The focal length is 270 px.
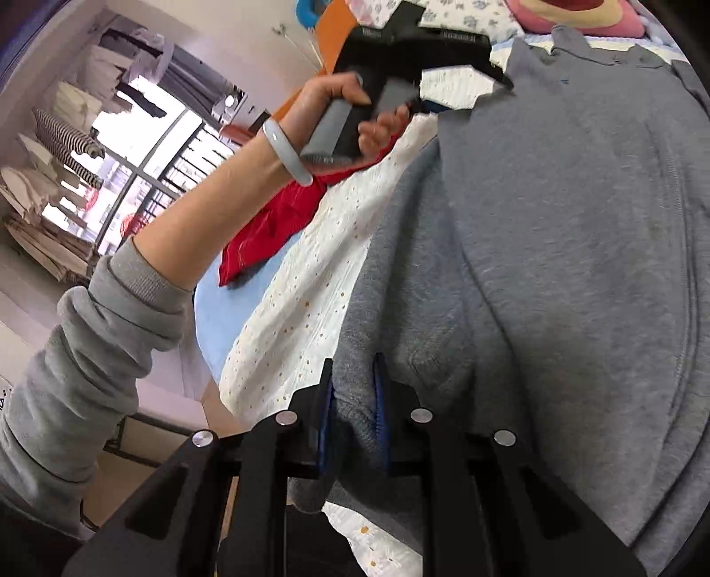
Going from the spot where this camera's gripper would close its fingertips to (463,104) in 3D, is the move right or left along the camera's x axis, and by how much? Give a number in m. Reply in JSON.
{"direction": "right", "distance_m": 0.165}

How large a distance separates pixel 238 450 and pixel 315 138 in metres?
0.211

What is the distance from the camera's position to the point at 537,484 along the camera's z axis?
0.044 metres

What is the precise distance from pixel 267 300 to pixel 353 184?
0.238 metres

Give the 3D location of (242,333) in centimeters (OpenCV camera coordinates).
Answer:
(-20.2, 7.0, 45.7)

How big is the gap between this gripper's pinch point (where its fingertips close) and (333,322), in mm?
162

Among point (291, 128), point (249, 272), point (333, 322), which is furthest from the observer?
point (249, 272)

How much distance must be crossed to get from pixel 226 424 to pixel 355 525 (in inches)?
50.69

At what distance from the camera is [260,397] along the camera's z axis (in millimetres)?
329

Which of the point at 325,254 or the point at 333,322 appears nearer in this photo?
the point at 333,322

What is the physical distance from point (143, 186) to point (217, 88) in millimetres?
1180

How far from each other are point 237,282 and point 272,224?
17.4 cm

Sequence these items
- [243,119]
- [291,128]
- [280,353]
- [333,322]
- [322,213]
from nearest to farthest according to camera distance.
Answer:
1. [291,128]
2. [333,322]
3. [280,353]
4. [322,213]
5. [243,119]

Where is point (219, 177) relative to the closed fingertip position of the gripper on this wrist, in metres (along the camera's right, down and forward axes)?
(-0.116, -0.136, 0.065)

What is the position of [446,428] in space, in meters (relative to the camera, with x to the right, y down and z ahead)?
(0.027, 0.039, 0.069)

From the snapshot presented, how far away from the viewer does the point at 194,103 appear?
5.842 ft

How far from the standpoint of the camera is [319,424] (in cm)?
7.6

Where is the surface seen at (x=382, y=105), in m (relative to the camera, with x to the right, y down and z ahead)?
(0.024, -0.165, 0.196)

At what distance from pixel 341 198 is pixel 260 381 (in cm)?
30.2

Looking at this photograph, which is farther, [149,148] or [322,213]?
[149,148]

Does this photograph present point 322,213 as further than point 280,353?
Yes

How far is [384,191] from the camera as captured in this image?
0.347 m

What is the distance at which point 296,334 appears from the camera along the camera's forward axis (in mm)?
333

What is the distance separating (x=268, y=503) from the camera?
1.74 inches

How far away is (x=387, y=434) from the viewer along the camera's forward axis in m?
0.071

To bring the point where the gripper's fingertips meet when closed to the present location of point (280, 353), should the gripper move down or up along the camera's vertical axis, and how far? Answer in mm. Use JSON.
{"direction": "down", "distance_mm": 41}

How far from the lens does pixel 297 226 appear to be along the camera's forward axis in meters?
0.487
